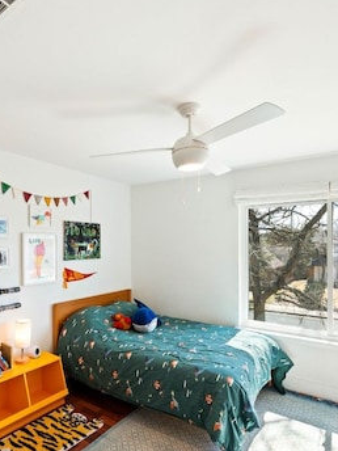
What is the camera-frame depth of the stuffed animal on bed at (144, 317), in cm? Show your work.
Edges: (139, 300), (139, 332)
True span across the line of sight ≈ 33.7 cm
Span in pixels = 332 − 300 = 32 px
Focal length ≈ 320 px
Distance from the camera = focal length × true span ÷ span in pixels = 320 × 33.7 ÷ 32 = 337.0 cm
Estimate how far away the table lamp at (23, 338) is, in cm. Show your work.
Edges: (22, 318), (22, 363)
True span across the line of sight ≈ 38.2 cm
Span in pixels = 363 − 318 = 45 px
Distance from the camera = focal length × true span ÷ span in pixels = 320 × 38.2 ÷ 45 = 271.6 cm
